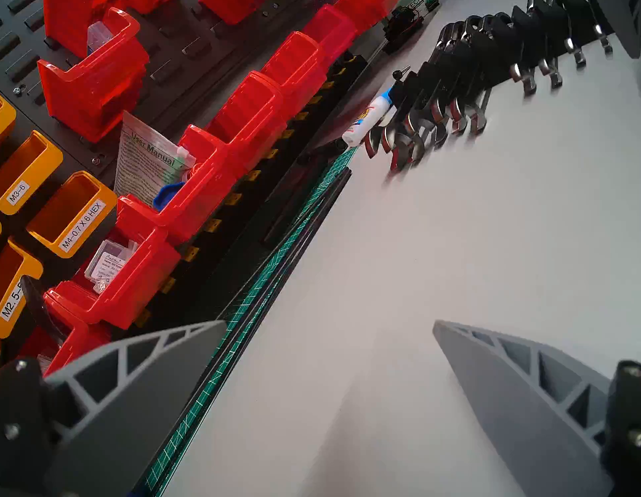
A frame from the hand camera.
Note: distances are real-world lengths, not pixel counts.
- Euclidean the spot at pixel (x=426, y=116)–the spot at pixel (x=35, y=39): 0.54 m
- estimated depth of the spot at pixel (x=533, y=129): 0.17 m
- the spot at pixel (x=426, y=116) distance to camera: 0.26 m
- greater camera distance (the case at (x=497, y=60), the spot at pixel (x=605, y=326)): the case at (x=497, y=60)
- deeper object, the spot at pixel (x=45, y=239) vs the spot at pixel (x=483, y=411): the spot at pixel (x=45, y=239)
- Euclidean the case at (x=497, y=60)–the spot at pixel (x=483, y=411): 0.26 m
